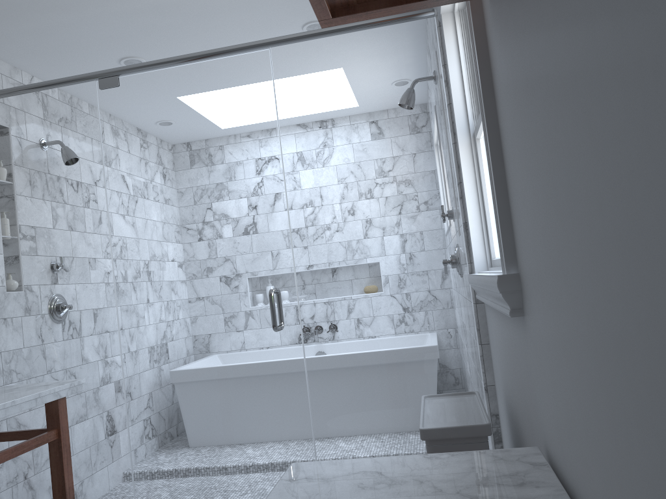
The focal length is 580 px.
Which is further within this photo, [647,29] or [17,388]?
[17,388]

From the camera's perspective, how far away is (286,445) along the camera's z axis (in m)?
5.11

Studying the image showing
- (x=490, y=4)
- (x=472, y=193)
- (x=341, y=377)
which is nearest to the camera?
(x=490, y=4)

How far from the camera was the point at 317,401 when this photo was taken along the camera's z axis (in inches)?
209

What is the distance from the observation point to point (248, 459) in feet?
16.1

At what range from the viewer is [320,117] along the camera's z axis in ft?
24.5

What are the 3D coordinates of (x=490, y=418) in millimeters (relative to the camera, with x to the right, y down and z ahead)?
(614, 660, 2255)

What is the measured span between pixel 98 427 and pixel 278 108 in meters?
4.35

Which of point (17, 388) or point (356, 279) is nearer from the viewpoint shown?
point (17, 388)

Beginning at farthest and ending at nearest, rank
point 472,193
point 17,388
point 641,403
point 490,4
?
point 17,388 → point 472,193 → point 490,4 → point 641,403

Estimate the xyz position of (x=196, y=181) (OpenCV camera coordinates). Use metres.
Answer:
(-1.72, -0.86, 7.29)

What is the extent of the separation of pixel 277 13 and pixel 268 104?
464 centimetres

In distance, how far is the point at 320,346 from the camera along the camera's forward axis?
6.17m

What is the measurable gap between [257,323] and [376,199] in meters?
2.08

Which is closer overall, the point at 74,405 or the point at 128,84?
the point at 74,405

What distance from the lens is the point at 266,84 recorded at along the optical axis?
7.61 metres

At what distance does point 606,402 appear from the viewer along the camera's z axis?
700mm

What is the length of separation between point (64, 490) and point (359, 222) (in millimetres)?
4930

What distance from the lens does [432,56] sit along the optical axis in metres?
6.48

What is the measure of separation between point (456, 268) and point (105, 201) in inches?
151

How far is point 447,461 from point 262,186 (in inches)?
243

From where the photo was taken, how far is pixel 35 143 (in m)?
6.25

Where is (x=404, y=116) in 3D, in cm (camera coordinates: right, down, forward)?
(93, -174, 755)
